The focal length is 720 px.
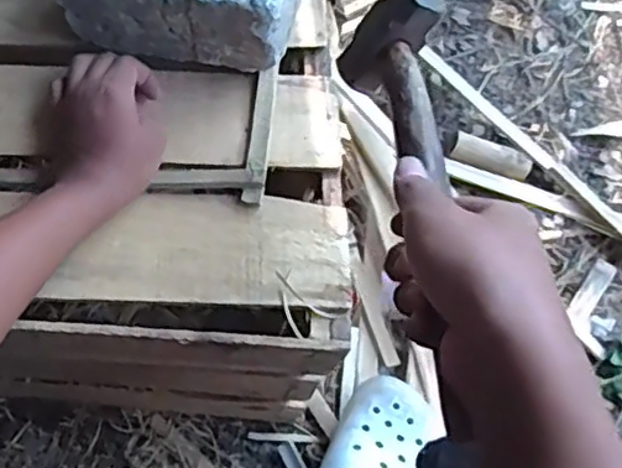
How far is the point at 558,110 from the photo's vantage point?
107.0 cm

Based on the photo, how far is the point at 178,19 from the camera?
0.56 metres

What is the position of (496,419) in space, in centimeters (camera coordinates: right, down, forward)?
(7.5, 7.7, 34.0)

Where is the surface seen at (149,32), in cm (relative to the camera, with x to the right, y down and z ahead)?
(-13.9, -17.2, 58.8)

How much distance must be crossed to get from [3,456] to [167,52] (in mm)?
493

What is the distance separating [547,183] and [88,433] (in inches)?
25.97

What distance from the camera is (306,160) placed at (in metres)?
0.61

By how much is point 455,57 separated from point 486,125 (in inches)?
4.46

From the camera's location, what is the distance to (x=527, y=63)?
1085 millimetres

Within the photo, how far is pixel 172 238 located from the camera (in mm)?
570

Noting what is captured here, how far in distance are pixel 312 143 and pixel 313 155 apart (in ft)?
0.04

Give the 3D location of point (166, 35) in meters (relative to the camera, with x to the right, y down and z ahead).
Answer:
(-0.123, -0.168, 0.582)

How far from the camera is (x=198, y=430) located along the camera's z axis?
2.778ft

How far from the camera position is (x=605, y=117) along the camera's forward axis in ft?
3.53

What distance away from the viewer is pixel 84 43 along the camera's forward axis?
60.0cm

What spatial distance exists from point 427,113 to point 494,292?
0.15 m

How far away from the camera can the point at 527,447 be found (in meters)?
0.33

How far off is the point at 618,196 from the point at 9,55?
80.0cm
